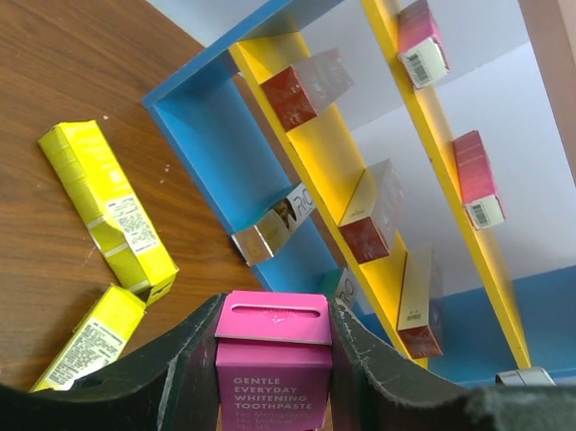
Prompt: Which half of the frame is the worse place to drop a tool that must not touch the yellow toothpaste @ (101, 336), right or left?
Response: left

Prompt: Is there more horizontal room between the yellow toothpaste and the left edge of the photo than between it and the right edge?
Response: no

